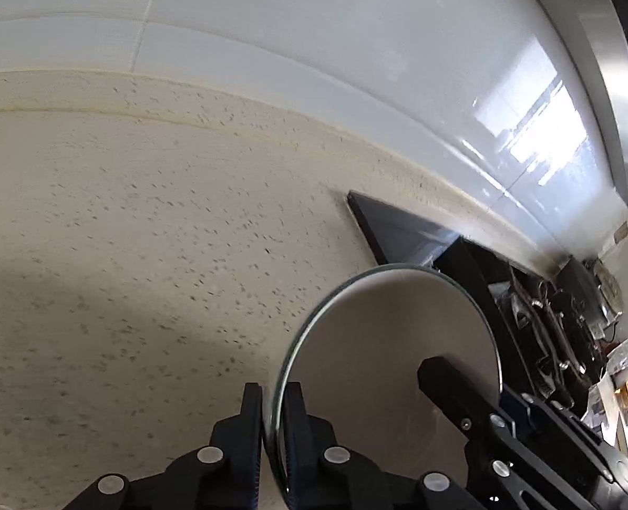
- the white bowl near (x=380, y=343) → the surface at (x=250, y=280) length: 3 inches.
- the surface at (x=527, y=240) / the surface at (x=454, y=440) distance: 27 inches.
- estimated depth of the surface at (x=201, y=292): 6 inches.
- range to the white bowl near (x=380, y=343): 5 inches.
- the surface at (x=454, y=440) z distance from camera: 4 inches.
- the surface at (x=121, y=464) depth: 3 inches.
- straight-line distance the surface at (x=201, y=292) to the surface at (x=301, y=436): 4 inches.
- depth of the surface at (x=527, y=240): 25 inches.
